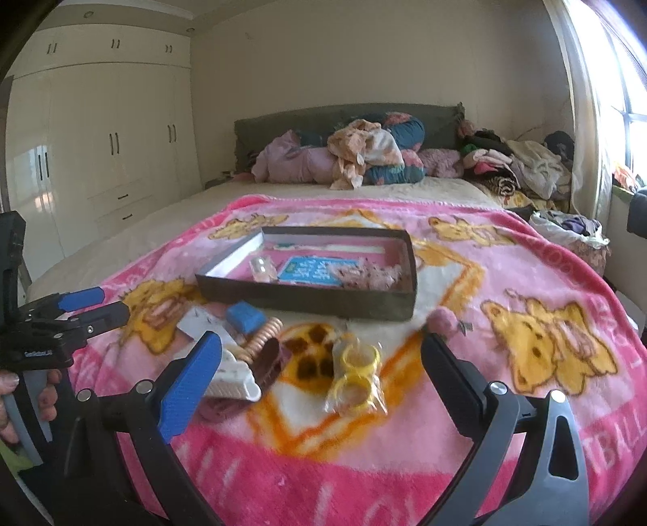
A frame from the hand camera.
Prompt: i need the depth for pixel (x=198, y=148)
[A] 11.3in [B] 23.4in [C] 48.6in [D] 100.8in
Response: D

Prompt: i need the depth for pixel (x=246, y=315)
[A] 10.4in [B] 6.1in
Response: A

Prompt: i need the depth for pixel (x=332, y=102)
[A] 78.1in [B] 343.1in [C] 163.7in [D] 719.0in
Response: A

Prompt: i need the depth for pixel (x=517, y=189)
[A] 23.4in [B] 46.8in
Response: B

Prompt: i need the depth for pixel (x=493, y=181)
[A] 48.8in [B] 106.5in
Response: A

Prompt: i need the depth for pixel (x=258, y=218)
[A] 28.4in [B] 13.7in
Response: A

